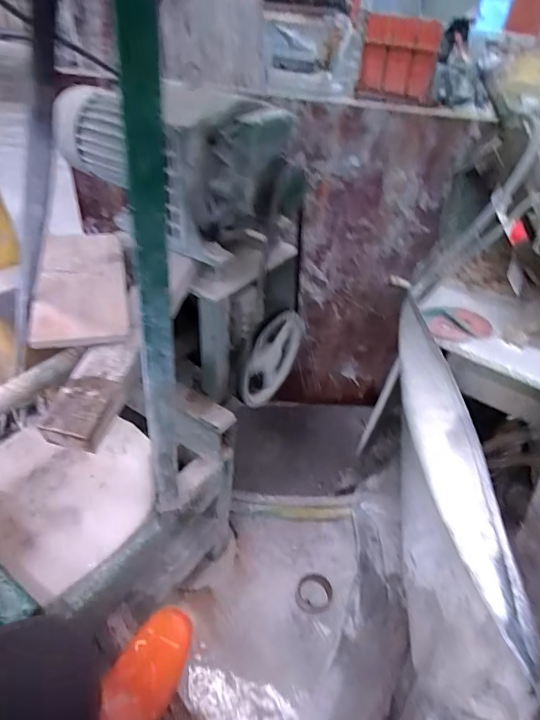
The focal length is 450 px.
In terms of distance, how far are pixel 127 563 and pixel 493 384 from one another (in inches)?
29.11

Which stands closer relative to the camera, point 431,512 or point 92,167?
point 431,512

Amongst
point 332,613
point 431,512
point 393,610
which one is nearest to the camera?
point 431,512

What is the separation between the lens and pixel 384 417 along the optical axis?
156.2cm

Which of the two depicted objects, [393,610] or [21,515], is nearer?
[21,515]

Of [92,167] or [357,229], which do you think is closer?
[92,167]

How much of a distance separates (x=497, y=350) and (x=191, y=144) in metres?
0.60

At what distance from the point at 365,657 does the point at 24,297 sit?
36.81 inches

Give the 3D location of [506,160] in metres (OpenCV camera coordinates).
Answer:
(0.355, -0.299, 0.678)

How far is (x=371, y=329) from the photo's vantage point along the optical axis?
1.38 meters

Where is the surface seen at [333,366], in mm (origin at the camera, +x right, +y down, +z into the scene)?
(210, 21, 1503)

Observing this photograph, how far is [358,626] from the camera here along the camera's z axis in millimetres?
1054

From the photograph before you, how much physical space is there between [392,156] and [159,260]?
2.445 feet

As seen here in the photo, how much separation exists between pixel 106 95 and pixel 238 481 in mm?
981

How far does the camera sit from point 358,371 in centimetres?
150.2

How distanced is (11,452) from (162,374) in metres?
0.45

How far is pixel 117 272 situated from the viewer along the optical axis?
68.8 cm

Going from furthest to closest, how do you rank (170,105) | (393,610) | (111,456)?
(393,610) > (111,456) > (170,105)

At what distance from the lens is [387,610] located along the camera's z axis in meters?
1.00

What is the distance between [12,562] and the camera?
70.9 cm

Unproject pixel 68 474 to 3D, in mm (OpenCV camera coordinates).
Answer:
(-373, 213, 839)

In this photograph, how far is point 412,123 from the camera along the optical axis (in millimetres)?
951

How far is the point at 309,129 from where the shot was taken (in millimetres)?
1003
